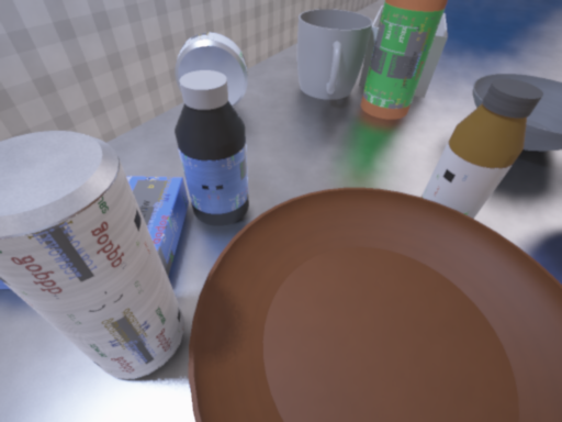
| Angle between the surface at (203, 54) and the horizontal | 90° |
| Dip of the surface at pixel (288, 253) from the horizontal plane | 28° |
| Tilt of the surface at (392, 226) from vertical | 59° |
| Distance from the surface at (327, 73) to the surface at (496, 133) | 25.0 cm |
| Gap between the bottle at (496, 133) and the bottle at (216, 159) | 15.5 cm |
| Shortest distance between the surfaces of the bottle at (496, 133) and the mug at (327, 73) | 17.7 cm |
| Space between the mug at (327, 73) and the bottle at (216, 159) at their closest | 18.8 cm |
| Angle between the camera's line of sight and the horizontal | 46° |
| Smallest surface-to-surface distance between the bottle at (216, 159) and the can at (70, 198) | 7.2 cm |
